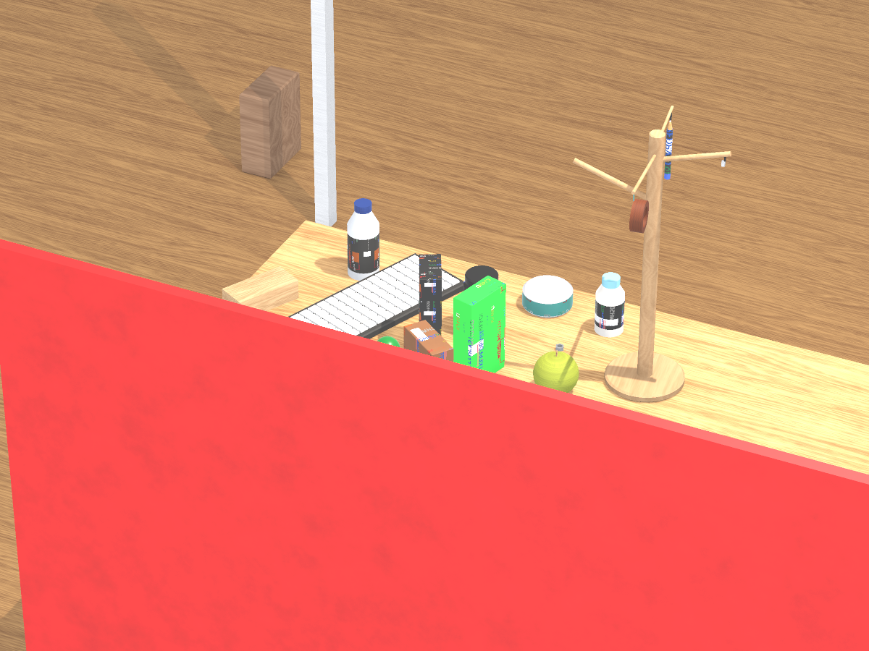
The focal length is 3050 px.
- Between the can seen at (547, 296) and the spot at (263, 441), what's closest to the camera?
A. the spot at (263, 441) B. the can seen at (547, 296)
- A
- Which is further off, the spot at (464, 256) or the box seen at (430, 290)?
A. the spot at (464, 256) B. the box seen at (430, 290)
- A
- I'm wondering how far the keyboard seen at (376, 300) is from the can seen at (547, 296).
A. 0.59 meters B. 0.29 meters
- B
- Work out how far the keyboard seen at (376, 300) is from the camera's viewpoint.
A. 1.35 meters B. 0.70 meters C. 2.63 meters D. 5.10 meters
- D
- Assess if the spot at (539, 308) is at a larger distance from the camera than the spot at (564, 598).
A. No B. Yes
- B
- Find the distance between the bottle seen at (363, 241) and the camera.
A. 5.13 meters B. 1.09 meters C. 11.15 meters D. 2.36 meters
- A
